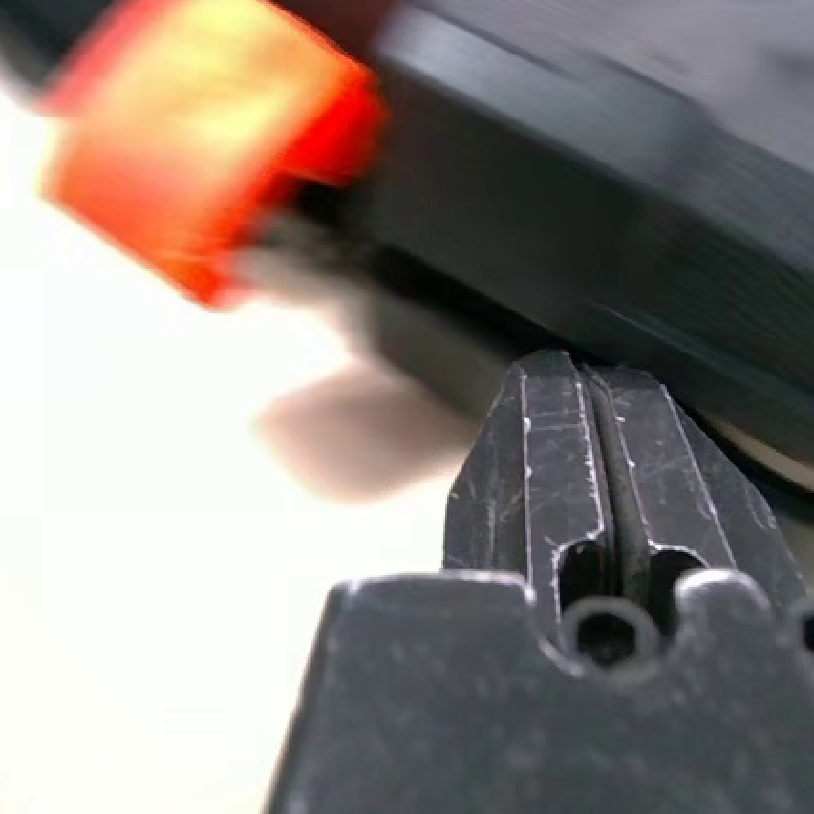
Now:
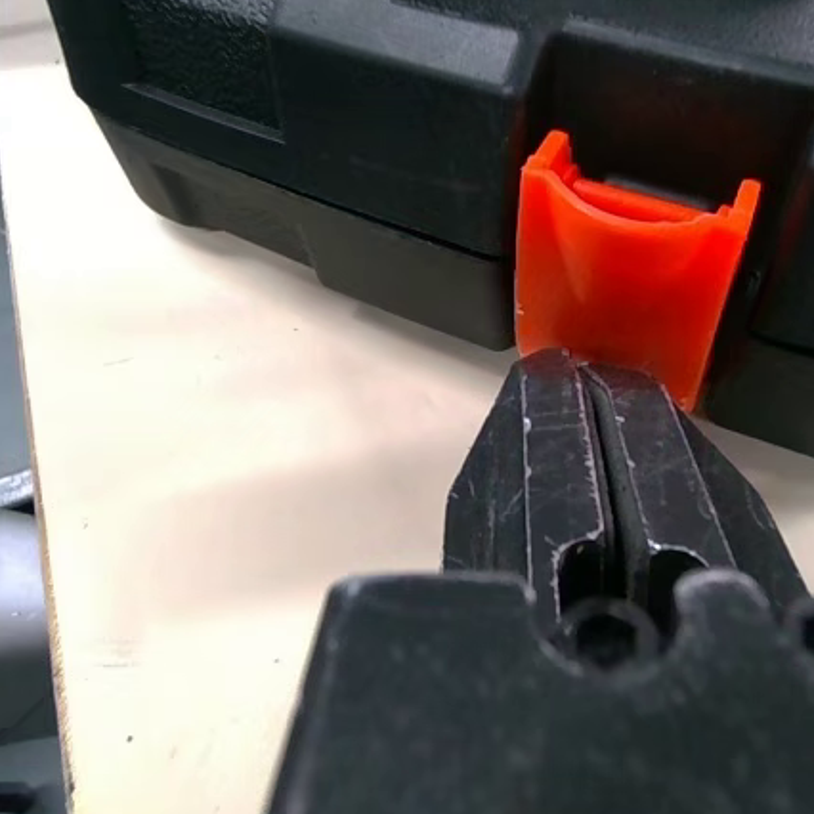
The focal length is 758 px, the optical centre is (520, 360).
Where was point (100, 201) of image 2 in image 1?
out of view
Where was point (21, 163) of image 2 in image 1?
out of view
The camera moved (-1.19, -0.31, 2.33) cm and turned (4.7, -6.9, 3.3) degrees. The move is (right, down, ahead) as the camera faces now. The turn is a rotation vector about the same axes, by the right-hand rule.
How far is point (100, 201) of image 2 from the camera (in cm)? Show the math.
Same point in image 1: out of view, so can't triangulate
Depth by eye ≈ 17.8 cm
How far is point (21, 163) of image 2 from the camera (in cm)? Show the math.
Same point in image 1: out of view, so can't triangulate
Depth by eye ≈ 18.7 cm
